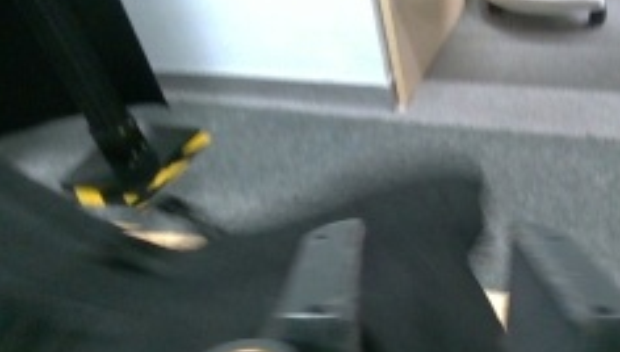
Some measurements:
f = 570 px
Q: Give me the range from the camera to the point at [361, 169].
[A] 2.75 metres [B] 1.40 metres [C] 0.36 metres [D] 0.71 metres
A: B
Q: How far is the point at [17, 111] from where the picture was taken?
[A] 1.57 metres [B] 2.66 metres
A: A
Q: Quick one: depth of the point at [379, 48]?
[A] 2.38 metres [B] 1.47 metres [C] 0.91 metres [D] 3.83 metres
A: B
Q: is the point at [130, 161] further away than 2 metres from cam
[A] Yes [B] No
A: B
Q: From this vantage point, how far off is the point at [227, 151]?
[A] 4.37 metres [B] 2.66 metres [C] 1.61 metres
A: C
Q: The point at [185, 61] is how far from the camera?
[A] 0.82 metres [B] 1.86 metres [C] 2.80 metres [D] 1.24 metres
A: B
